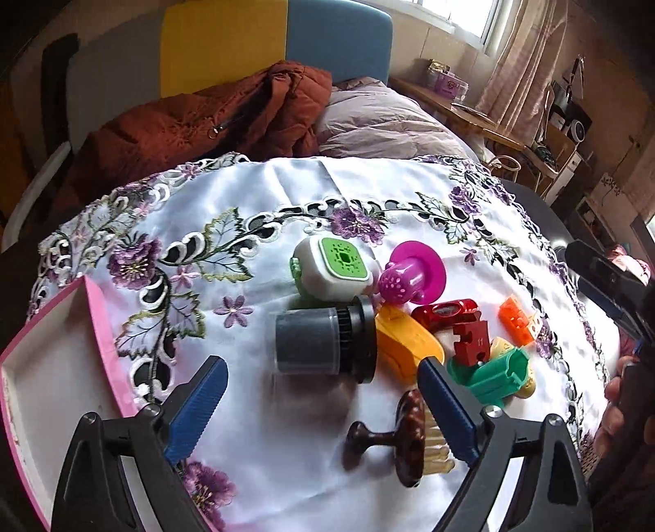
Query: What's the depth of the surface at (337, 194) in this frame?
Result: 0.281 meters.
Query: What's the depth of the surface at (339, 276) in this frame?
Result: 0.166 meters.
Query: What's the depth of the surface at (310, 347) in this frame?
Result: 0.144 meters.
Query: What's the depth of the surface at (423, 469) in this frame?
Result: 0.102 meters.
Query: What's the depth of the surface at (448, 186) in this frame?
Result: 0.348 meters.
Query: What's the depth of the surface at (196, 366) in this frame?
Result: 0.155 meters.
